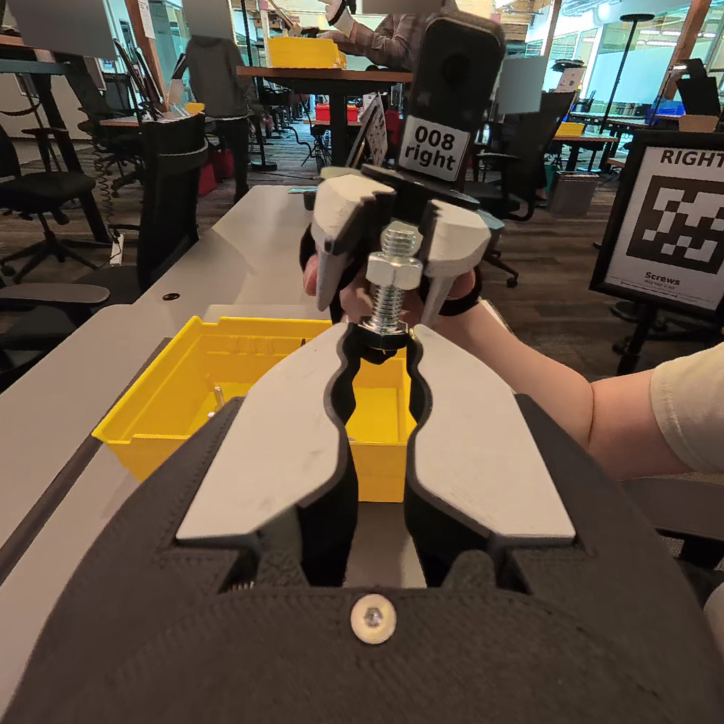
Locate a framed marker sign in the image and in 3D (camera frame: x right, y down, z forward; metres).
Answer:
(697, 215), at (0.591, -0.257, 0.621)

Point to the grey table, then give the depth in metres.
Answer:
(30, 391), 0.551 metres

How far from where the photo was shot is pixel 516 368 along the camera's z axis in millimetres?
325

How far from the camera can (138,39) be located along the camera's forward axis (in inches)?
194.47

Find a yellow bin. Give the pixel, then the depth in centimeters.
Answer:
(153, 416), 41.9 centimeters

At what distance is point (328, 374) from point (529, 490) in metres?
0.06

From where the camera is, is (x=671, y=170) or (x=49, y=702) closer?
(x=49, y=702)

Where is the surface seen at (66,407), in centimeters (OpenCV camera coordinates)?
(-38.2, 5.9, 52.6)

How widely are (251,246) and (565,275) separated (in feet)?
7.68

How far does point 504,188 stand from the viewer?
212.4cm

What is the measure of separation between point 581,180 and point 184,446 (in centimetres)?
466.5

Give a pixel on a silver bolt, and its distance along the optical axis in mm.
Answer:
(384, 301), 118 mm

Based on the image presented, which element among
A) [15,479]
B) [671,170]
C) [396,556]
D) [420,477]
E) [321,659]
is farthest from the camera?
[671,170]

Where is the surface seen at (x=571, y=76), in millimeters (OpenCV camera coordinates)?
(2351, -3168, 4001)

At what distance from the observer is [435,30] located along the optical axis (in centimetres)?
18.9

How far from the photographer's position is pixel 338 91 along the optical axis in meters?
1.60

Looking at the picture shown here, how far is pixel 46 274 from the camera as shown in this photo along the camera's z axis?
252.2 centimetres

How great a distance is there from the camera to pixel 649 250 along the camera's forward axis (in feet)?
2.29

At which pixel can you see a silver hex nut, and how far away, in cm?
(394, 270), 11.1 cm

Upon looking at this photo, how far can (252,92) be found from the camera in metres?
3.77

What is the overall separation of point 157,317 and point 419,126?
0.65 metres

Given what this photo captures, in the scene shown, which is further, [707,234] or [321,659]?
[707,234]
